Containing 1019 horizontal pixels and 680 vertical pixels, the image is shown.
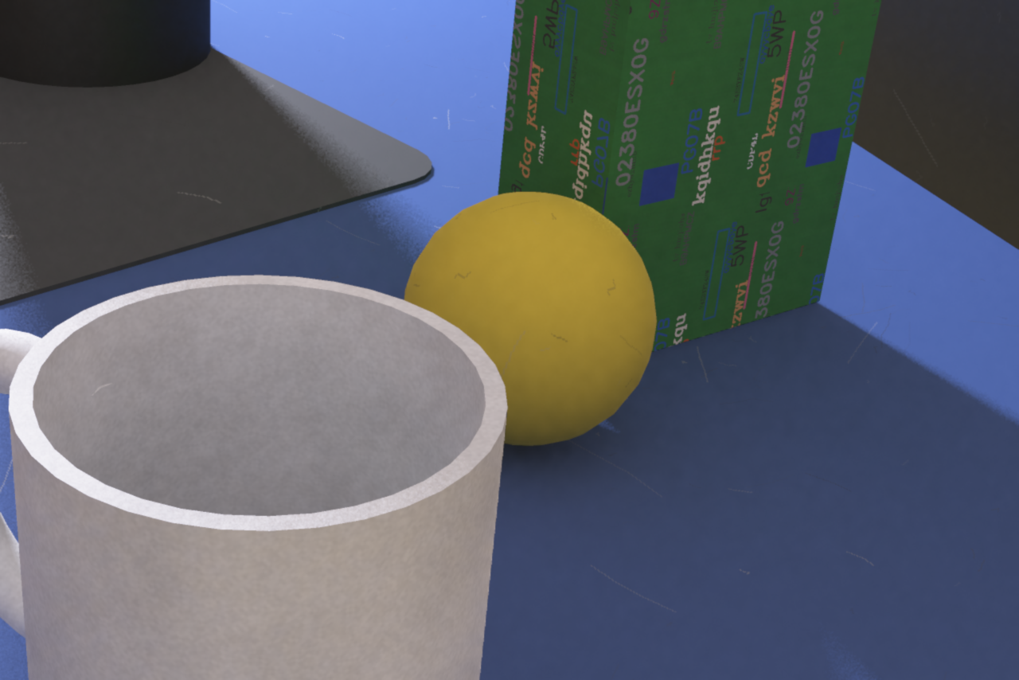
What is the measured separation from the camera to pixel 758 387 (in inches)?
15.66

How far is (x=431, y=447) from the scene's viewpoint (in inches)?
9.73

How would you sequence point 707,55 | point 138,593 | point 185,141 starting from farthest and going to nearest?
point 185,141, point 707,55, point 138,593

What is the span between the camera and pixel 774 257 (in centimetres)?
42.0

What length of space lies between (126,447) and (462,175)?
0.264 m

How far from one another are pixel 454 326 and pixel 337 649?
0.186 ft

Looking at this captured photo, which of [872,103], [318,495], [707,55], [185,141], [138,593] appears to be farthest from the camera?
[872,103]

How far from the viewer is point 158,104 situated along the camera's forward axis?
1.717 feet

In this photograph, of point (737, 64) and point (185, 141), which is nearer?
point (737, 64)

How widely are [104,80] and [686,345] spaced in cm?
23.3

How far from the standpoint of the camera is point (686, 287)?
404 mm

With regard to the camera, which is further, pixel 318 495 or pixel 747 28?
pixel 747 28

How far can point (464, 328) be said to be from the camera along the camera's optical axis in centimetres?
33.3

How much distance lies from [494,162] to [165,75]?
0.402 ft

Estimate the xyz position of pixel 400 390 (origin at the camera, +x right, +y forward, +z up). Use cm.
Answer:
(-1.7, 24.8, -0.8)

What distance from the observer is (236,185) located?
1.550 ft

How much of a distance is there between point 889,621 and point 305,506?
126mm

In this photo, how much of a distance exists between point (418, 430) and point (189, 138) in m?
0.277

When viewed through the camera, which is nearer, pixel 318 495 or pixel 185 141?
pixel 318 495

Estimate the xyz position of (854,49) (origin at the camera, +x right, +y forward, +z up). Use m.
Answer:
(0.087, 0.402, 0.073)

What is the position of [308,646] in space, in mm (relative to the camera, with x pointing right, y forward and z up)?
(-25, 200, -38)

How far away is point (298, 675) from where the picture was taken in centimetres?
20.2

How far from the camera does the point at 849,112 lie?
412mm
